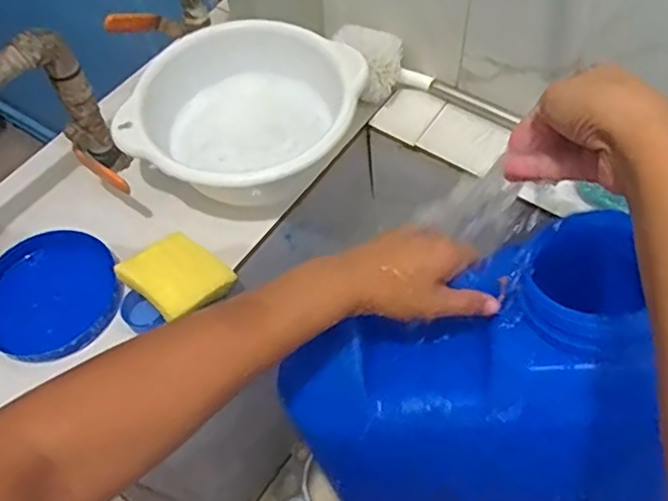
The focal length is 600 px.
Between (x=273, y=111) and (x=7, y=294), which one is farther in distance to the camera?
(x=273, y=111)

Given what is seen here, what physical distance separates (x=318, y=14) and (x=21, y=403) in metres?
0.532

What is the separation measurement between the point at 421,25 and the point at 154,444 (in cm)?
47.8

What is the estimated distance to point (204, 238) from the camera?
1.918ft

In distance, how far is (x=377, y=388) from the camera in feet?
1.521

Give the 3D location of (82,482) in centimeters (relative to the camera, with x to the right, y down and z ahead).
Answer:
(-12.5, 11.5, 30.4)

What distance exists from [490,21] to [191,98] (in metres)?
0.304

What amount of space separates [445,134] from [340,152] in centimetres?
11.5

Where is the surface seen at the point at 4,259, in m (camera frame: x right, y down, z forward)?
(-0.292, 0.007, 0.543)

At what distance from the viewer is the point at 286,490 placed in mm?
813

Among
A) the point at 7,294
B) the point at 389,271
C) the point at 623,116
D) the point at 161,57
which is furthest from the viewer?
the point at 161,57

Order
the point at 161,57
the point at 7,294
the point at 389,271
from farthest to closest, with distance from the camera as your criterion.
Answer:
the point at 161,57, the point at 7,294, the point at 389,271

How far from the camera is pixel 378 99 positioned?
0.627 meters

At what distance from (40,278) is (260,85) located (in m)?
0.290

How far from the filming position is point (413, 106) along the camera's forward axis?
0.646 m

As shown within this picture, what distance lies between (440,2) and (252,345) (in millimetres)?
397

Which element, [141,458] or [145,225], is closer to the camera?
[141,458]

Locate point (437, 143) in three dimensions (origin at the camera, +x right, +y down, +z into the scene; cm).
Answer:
(10.9, -11.2, 62.9)

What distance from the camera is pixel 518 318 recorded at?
0.456 meters

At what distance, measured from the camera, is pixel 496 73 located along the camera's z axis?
58.6 centimetres

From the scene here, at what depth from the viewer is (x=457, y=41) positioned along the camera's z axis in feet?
1.945

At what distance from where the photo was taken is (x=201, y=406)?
0.347 m

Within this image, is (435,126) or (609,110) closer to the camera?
(609,110)
